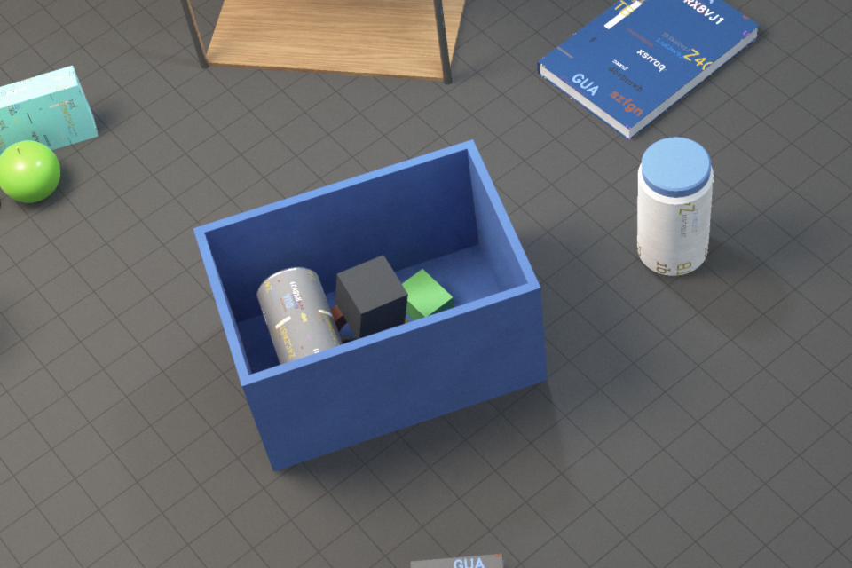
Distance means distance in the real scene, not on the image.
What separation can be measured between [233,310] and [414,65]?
1.335 ft

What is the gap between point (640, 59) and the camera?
1.92 meters

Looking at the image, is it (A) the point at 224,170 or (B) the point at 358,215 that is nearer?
(B) the point at 358,215

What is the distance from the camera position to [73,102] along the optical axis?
1.91m

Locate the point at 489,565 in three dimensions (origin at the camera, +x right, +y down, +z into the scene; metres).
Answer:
(0.061, 0.270, 1.565)

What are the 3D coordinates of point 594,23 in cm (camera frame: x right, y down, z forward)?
(20.2, -31.3, 196.2)

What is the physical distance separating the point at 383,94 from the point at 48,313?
0.47 m

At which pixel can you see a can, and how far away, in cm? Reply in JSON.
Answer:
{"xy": [297, 314], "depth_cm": 163.5}

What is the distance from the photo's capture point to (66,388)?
5.785ft

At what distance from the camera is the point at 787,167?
1837 millimetres

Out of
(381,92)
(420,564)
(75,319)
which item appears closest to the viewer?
(420,564)

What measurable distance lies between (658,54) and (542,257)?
30.8 centimetres

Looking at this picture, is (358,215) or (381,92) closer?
(358,215)

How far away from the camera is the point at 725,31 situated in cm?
193.4

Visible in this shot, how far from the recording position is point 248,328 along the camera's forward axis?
5.841 feet

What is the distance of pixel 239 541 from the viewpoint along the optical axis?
5.372ft

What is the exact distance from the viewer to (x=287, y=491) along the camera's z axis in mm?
1665

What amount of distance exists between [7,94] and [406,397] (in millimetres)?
621
